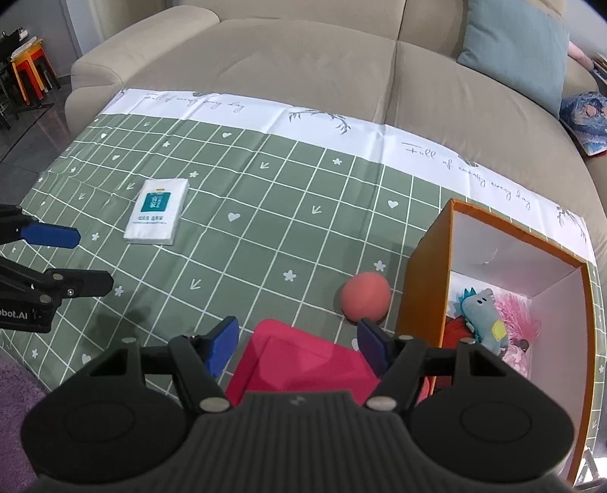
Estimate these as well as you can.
How far back from the lens is the spot at pixel [211, 140]? I need it in inches. Use a full sentence.

In camera coordinates, the spot at pixel [211, 140] has a depth of 16.5 in.

How far off is the spot at pixel [240, 317] from whoever took this picture? I need it in inches. Use a full sentence.

Looking through the camera, the spot at pixel [240, 317] is about 11.3 in away.

depth of the spot at pixel [355, 181]
I need it in inches. Use a full sentence.

The estimated depth of the spot at pixel [355, 181] from the camera is 14.9 in.

Check: the spot at pixel [308, 245] nearer than 8 in to camera? Yes or no?

no

How far would I have to move to get from the spot at pixel [253, 253] to the spot at pixel [240, 317] in a straight line? I need it in inches. Use a full sentence.

The distance from the spot at pixel [253, 253] to the spot at pixel [240, 317] is 3.0 in.

Which is the more faraway one, the spot at pixel [522, 131] or the spot at pixel [253, 253]? Use a full sentence.

When the spot at pixel [522, 131] and the spot at pixel [253, 253] are compared by camera distance, the farther is the spot at pixel [522, 131].

Camera-to-spot at pixel [259, 68] range? I need it in inches. Use a full sentence.

From the look of it, the spot at pixel [259, 68] is 21.2 in from the camera.

